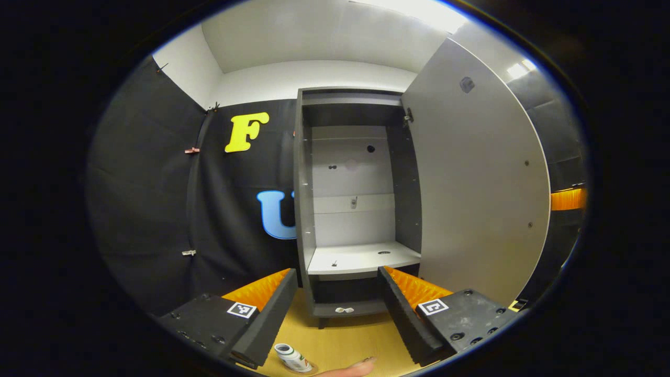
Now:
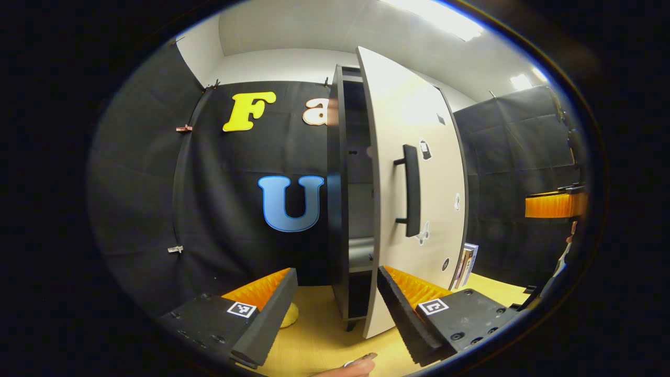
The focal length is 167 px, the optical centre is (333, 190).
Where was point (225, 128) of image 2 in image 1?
[226, 149]
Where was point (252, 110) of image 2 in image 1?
[248, 131]
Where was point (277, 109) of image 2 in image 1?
[271, 128]
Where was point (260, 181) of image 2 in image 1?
[259, 195]
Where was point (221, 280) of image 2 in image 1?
[229, 280]
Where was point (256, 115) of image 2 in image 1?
[252, 136]
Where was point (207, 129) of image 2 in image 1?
[212, 150]
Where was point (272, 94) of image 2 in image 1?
[265, 114]
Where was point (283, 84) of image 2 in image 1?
[276, 103]
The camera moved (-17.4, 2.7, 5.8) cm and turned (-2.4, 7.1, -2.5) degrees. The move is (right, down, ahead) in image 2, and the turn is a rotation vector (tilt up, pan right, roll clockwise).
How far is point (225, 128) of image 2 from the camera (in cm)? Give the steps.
Match in image 1: (226, 149)
Lens distortion: too large to triangulate
Estimated depth: about 74.0 cm
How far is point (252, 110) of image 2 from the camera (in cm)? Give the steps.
Match in image 1: (248, 131)
Lens distortion: too large to triangulate
Estimated depth: about 78.6 cm
